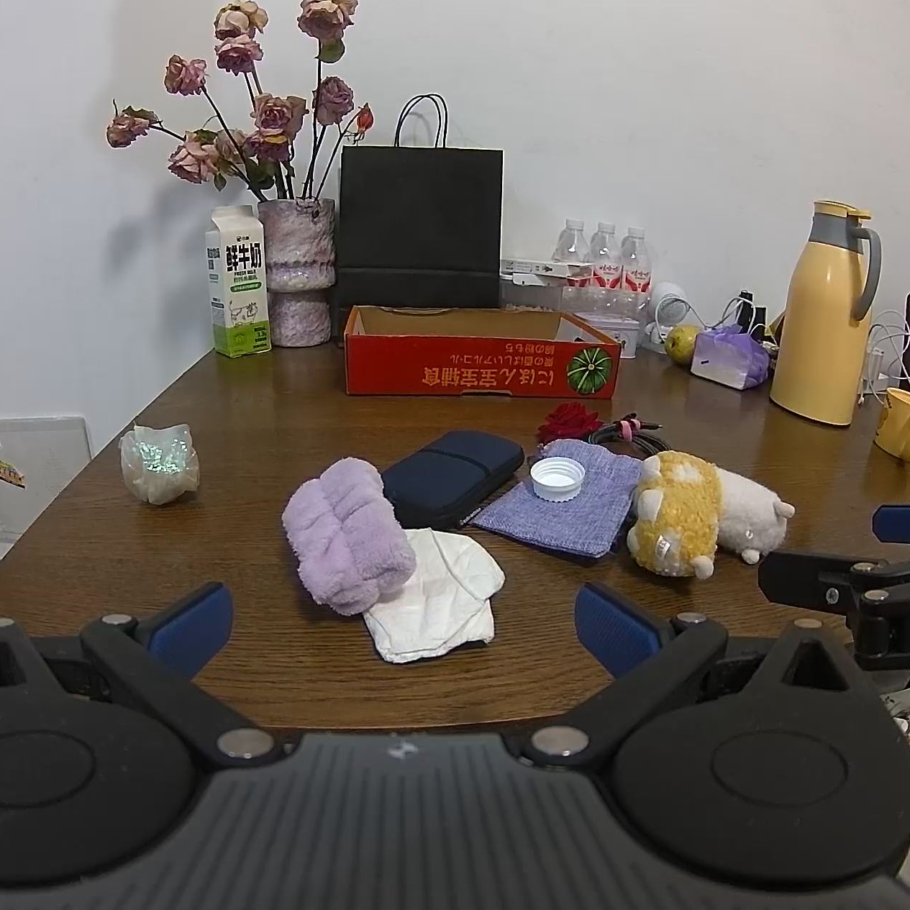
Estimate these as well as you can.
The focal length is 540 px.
The fluffy lilac towel at [344, 534]: how wide (cm)? Answer in JSON. -> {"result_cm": 5.2}
What is the Euclidean distance between the navy case at [441, 483] and the plastic bag at [161, 463] (cm)? Answer in JSON. -> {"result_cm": 19.8}
the depth at the plastic bag at [161, 463] (cm)? Answer in JSON. -> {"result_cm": 35.4}
